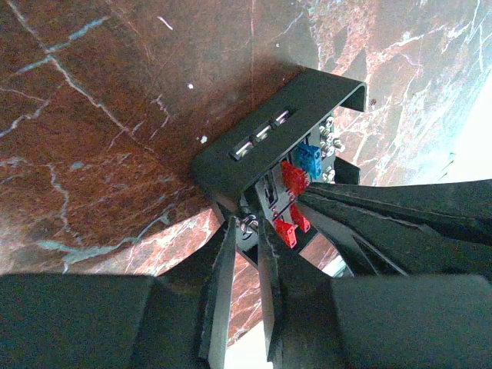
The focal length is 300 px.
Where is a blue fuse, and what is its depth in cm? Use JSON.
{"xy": [308, 154], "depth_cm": 14.3}
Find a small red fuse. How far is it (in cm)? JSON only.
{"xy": [296, 182], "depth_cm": 13.8}
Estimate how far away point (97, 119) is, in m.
0.097
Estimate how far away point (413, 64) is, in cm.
25.2
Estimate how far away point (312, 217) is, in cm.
13.3
